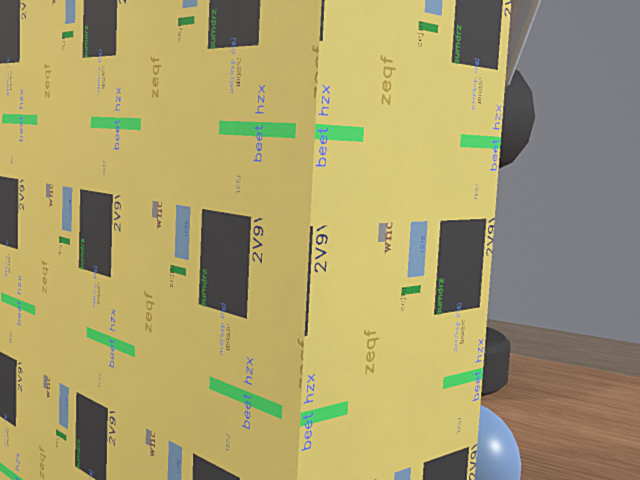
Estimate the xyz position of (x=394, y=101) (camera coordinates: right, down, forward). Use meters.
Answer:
(0.014, -0.026, 0.158)

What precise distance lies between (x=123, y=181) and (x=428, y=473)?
0.094 m

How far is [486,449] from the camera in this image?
1.177ft

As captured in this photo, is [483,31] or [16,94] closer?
[483,31]

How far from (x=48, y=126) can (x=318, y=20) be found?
0.103 m

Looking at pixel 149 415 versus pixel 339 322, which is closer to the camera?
pixel 339 322

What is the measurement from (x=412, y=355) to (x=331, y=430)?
25 millimetres

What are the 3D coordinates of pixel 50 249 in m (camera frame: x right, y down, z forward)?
(-0.071, 0.002, 0.221)

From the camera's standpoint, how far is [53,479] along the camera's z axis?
225 mm

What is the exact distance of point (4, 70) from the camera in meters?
0.237

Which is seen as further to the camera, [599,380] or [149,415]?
[599,380]

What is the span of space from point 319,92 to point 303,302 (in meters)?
0.037

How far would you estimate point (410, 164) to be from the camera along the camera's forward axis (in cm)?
16.3

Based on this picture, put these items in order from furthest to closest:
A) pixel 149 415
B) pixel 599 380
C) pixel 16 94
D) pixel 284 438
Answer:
pixel 599 380, pixel 16 94, pixel 149 415, pixel 284 438

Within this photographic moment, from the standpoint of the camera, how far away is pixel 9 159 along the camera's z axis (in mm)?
237

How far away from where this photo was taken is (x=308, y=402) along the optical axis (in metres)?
0.152

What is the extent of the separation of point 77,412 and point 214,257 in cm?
7.3

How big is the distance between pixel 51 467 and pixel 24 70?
10.7 centimetres

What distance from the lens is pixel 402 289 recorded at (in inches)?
6.55

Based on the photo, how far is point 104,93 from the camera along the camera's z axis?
19.7cm

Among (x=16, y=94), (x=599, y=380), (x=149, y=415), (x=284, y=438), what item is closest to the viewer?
(x=284, y=438)

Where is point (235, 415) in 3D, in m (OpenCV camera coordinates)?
(-0.017, 0.034, 0.165)

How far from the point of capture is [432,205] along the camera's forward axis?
0.170 meters
